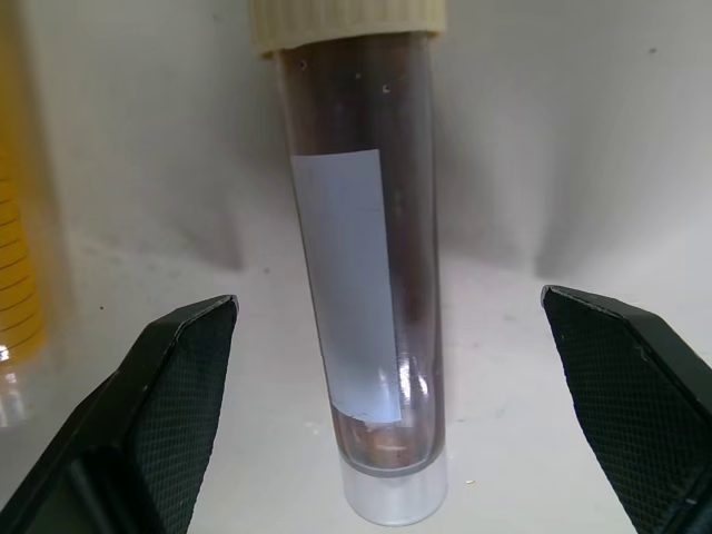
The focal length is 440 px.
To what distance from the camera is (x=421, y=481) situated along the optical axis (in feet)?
0.35

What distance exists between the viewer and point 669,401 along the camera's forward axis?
0.202 feet

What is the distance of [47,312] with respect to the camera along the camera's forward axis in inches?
4.56

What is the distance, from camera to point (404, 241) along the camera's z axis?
8.0 centimetres

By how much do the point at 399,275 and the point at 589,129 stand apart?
53 mm

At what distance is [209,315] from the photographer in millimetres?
85

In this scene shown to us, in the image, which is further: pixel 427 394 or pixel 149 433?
pixel 427 394

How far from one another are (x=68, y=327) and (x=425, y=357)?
0.10m

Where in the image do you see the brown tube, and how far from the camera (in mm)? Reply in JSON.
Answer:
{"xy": [363, 278], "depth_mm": 82}

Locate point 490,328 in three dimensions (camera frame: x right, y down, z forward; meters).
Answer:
(0.035, 0.017, 0.114)

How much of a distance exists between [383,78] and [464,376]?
8.2 cm

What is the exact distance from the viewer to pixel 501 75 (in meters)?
0.09

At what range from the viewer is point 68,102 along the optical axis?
0.313 feet

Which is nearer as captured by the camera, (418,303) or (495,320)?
(418,303)

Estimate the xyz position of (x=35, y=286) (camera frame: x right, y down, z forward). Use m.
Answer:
(-0.083, 0.006, 0.112)

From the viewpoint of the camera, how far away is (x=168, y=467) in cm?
6.4

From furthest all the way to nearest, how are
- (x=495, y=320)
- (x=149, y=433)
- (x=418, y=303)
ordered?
1. (x=495, y=320)
2. (x=418, y=303)
3. (x=149, y=433)

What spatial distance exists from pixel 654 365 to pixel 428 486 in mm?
67
